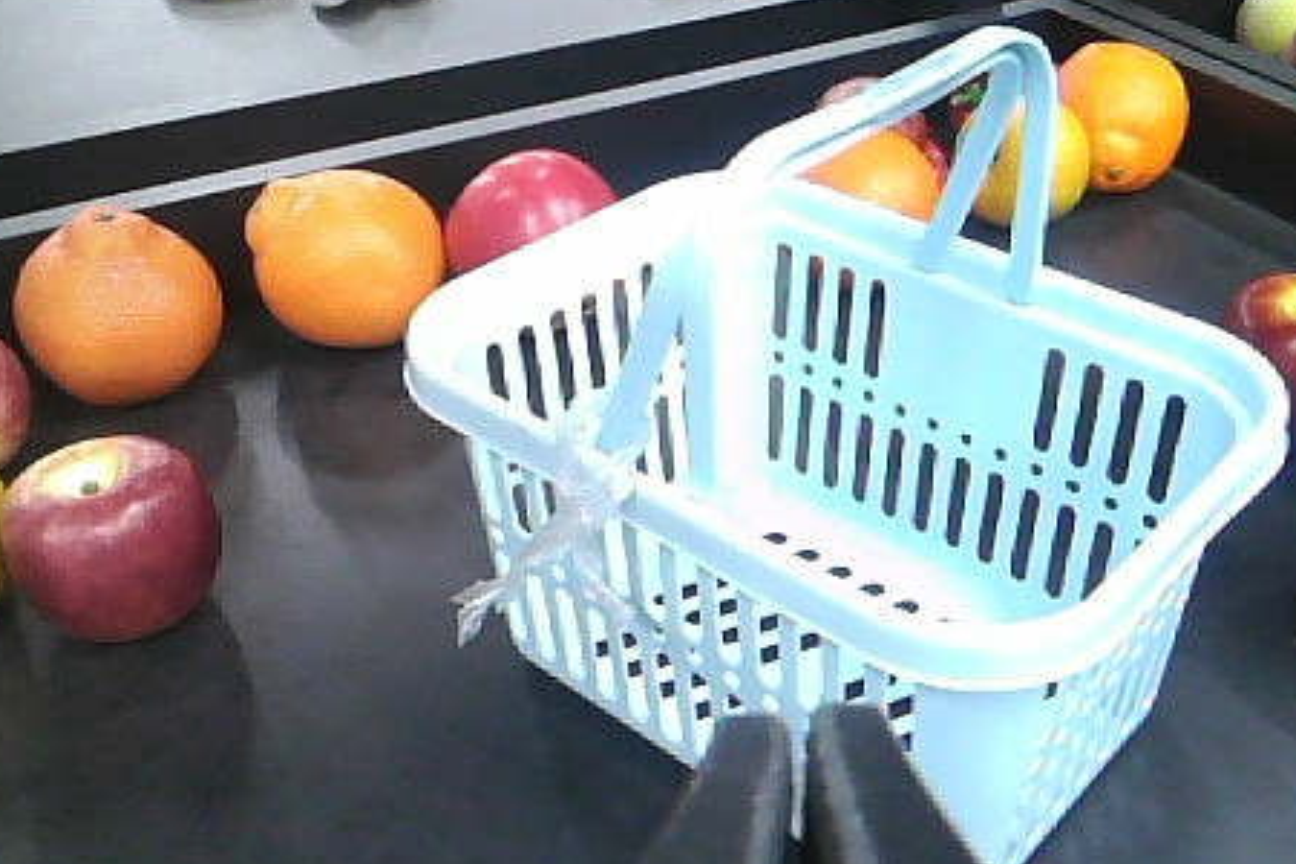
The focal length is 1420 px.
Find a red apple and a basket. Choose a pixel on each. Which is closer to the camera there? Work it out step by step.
Red apple: pixel (113, 537), depth ~ 55.2 cm
Basket: pixel (810, 450), depth ~ 64.0 cm
Comparison: 55.2 < 64.0
Closer: red apple
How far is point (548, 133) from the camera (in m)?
0.851
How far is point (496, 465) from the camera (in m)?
0.490
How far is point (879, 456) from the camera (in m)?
0.611
